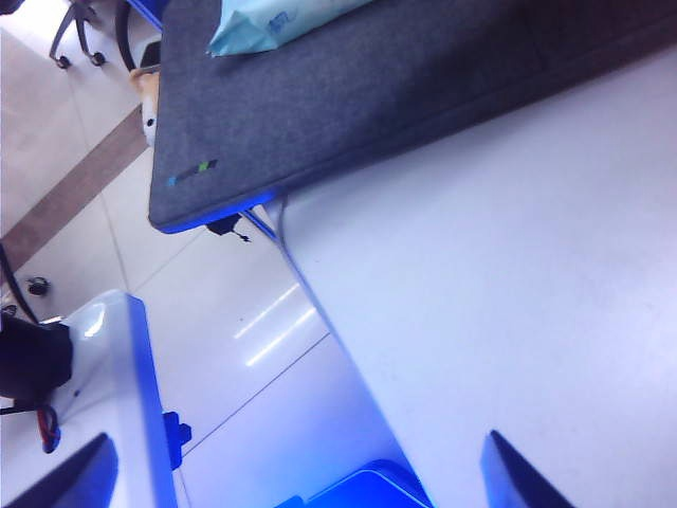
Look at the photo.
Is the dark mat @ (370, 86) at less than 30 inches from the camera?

yes

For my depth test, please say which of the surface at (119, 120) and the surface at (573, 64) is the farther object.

In terms of distance to the camera, between the surface at (119, 120) and the surface at (573, 64) the larger belongs to the surface at (119, 120).

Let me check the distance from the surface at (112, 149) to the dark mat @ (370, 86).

The straight-line distance between the surface at (112, 149) and the dark mat @ (370, 86) is 75.3 inches.

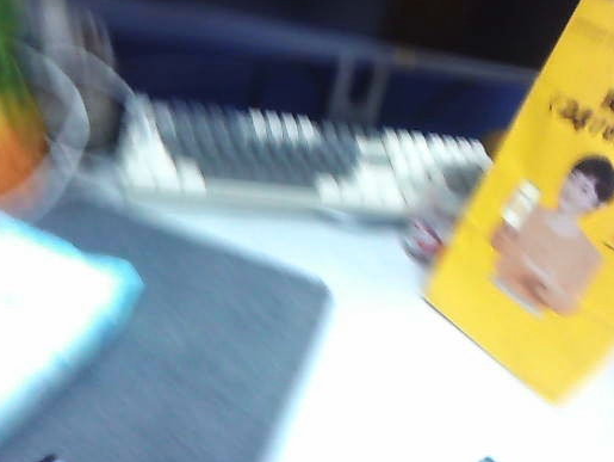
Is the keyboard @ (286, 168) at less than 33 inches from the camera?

yes

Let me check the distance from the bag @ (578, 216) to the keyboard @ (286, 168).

The straight-line distance between the bag @ (578, 216) and the keyboard @ (286, 168) is 11.8 inches.

